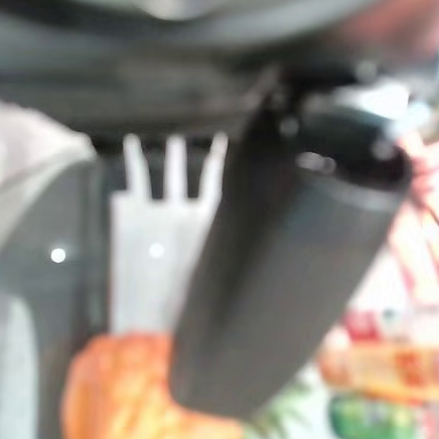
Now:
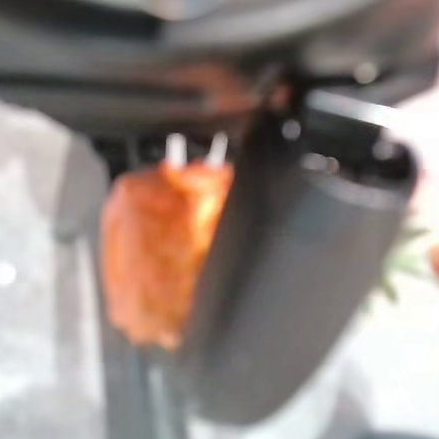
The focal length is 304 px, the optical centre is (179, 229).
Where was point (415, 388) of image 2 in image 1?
out of view
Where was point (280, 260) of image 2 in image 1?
on the gripper
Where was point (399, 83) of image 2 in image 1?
on the gripper
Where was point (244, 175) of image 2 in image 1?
on the gripper
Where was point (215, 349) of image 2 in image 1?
on the gripper
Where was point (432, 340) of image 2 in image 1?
[309, 428]
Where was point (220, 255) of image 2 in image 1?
on the gripper
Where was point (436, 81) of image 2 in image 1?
on the gripper
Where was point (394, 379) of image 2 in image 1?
out of view
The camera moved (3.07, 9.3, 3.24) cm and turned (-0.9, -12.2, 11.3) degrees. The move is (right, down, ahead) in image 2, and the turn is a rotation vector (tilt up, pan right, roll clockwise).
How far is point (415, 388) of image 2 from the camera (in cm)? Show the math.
Match in image 1: out of view, so can't triangulate
Depth by eye: about 30.2 cm
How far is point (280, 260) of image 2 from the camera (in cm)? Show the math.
Match in image 1: it moves with the camera, so can't triangulate
Depth by eye: about 5.5 cm
